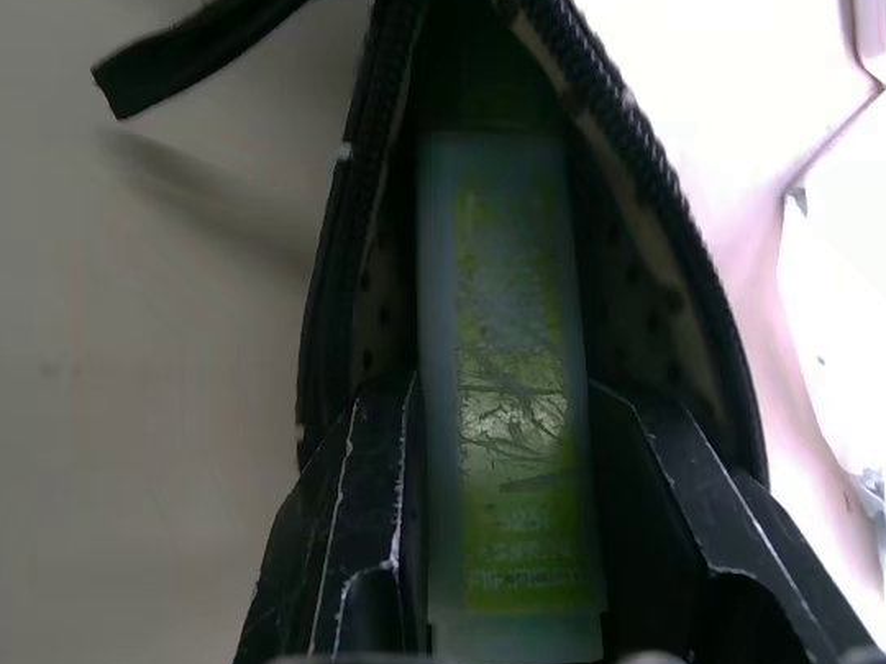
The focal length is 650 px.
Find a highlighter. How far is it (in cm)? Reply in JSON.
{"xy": [507, 417], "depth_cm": 8.6}
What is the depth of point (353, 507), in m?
0.062
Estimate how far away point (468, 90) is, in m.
0.094
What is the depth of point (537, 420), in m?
0.086
